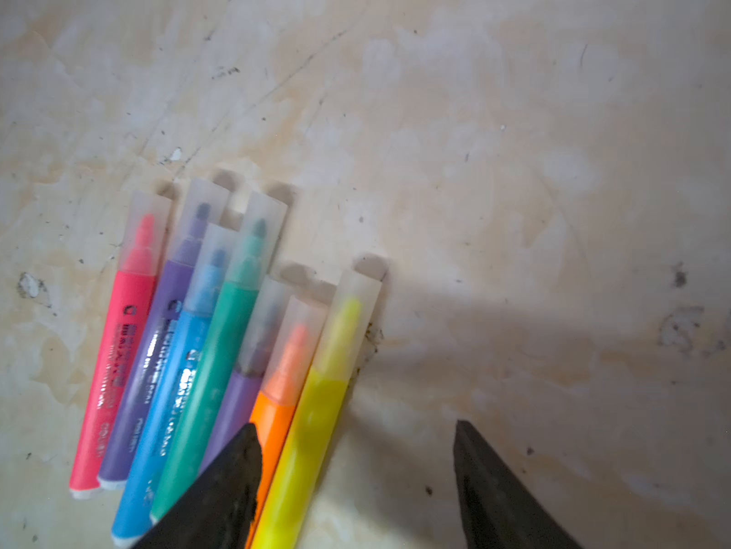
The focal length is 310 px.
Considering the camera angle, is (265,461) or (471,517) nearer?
(471,517)

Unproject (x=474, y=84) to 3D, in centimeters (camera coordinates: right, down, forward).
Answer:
(4.1, -6.7, 11.6)

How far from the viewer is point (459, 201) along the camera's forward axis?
11.4cm

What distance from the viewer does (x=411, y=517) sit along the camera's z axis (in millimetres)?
111

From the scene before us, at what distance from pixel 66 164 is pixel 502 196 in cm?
23.5

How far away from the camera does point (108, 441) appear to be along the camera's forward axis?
0.138 metres

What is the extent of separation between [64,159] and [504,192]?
0.237 m

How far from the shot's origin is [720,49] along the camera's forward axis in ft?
0.319

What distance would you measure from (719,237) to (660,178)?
0.88 inches

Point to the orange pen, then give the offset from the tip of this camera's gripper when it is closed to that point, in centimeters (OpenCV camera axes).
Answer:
(273, 419), offset (-3.2, 0.1, 1.8)

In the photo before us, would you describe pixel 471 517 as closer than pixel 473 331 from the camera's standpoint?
Yes

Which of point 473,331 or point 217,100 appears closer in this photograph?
point 473,331

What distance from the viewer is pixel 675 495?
9.3 cm

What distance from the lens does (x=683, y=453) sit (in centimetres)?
9.3

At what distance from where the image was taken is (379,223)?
4.80 inches

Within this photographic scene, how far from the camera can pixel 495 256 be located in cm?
11.0

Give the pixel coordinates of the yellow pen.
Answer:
(319, 419)

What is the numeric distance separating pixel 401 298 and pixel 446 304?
0.016 meters

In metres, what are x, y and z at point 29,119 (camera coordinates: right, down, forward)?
(-0.211, -0.091, 0.185)
